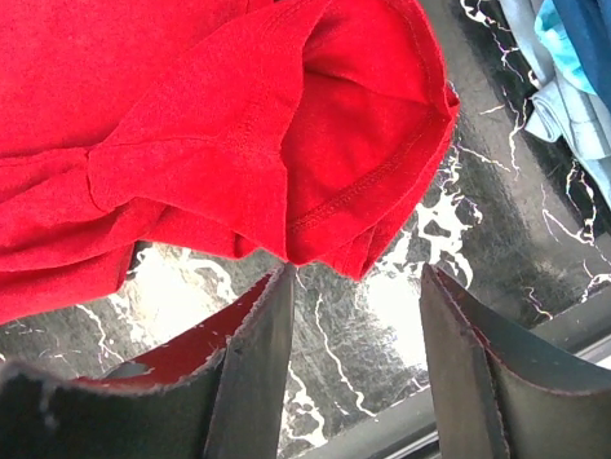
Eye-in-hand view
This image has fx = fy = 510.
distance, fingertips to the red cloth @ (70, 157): 7.5 inches
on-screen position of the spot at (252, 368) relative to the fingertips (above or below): below
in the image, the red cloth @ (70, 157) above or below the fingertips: above
